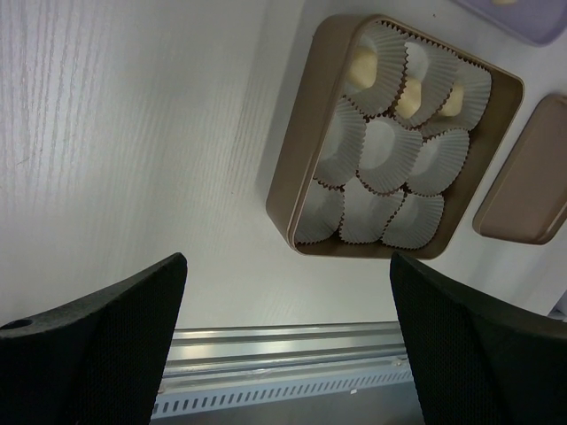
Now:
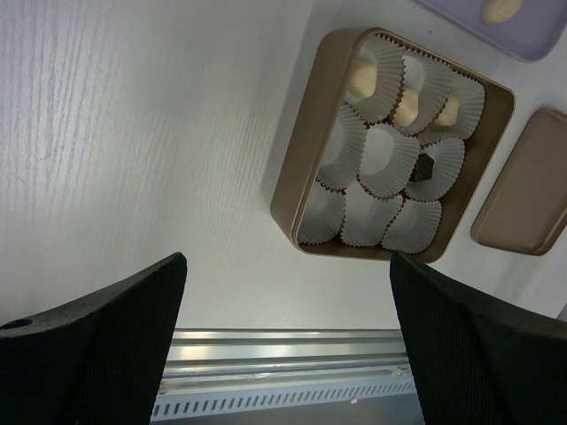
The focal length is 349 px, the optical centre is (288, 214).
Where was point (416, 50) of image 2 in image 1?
[420, 37]
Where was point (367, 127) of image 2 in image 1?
[366, 120]
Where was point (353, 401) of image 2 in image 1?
[353, 391]
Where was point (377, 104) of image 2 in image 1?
[378, 95]
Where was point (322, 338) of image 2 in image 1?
[322, 333]
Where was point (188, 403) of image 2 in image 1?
[187, 400]
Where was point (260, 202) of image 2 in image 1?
[255, 200]
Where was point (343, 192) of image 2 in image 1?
[341, 189]
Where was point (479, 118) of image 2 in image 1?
[485, 107]
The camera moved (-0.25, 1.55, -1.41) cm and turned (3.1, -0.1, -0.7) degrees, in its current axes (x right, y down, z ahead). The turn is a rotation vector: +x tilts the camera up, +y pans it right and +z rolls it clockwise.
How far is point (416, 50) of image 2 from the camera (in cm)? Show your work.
In image 1: (420, 37)
Lens distortion: small
Without the rotation = (420, 37) rotated by (-3.1, 0.1, 0.7) degrees = (419, 62)
Parallax in y = 62 - 50 = 12 px
Pixels from centre = 62 - 214 = -152 px
Depth = (focal length × move down - pixels from centre × move ahead) / parallax = (349 × 1.55 - (-152) × (-1.41)) / 12 = (540.95 - 214.32) / 12 = 326.63 / 12 = 27.2 cm
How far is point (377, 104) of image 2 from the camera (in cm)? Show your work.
In image 1: (378, 95)
Lens distortion: small
Without the rotation = (378, 95) rotated by (-3.1, 0.1, 0.7) degrees = (378, 117)
Parallax in y = 117 - 104 = 13 px
Pixels from centre = 117 - 214 = -97 px
Depth = (focal length × move down - pixels from centre × move ahead) / parallax = (349 × 1.55 - (-97) × (-1.41)) / 13 = (540.95 - 136.77) / 13 = 404.18 / 13 = 31.1 cm
